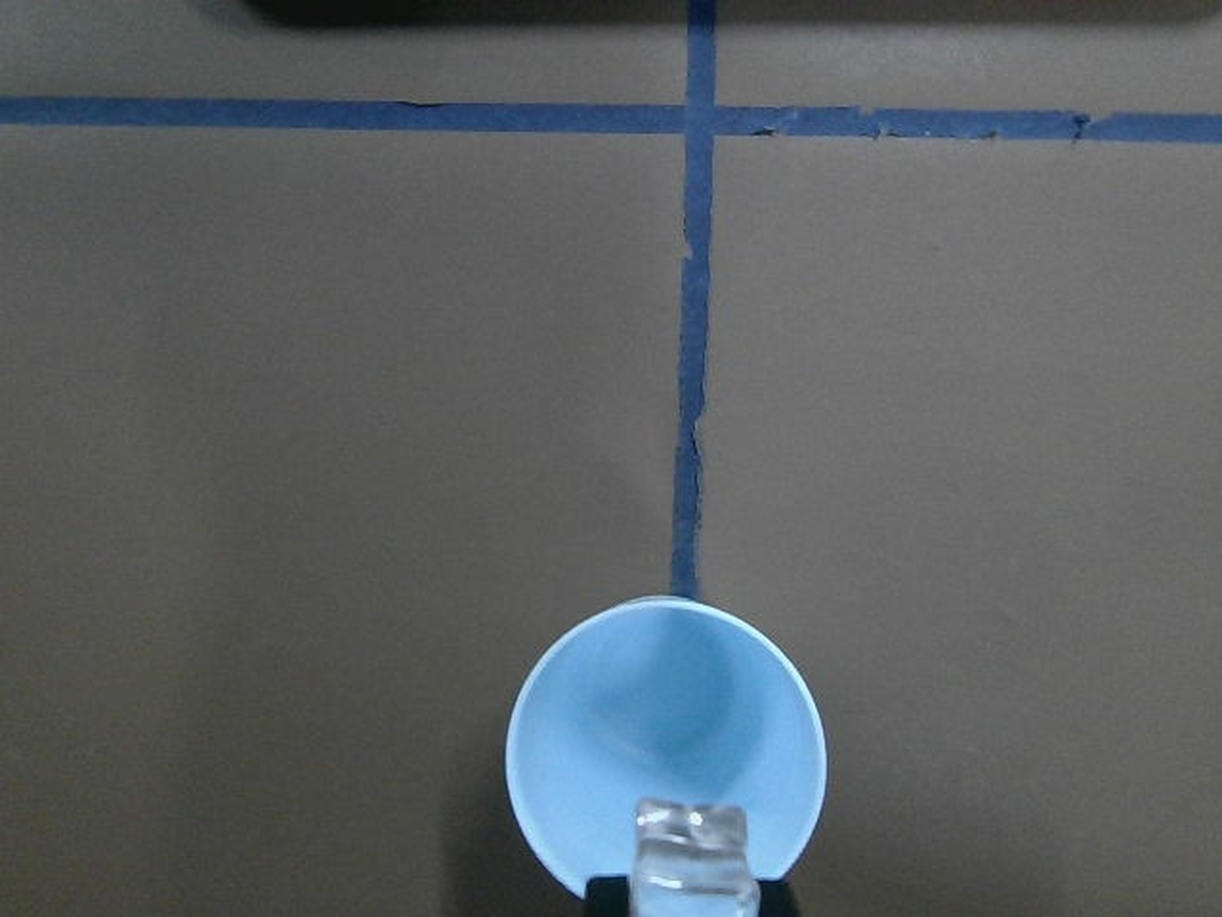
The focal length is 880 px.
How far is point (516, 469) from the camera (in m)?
0.299
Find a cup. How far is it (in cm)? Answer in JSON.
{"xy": [663, 698], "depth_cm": 28.8}
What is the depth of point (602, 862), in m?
0.228
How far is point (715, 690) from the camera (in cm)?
28.6
